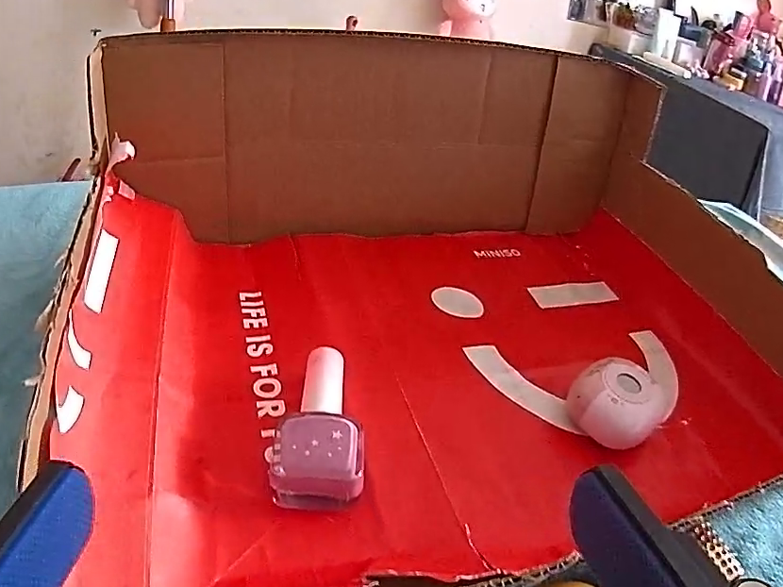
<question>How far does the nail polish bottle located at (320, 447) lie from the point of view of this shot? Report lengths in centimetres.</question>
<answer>21.4 centimetres</answer>
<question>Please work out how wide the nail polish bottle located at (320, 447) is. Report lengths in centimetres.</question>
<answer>3.1 centimetres</answer>
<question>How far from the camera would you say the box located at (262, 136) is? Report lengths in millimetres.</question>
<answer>333 millimetres</answer>
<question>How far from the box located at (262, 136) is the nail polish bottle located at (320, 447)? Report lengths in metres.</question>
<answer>0.197 metres</answer>
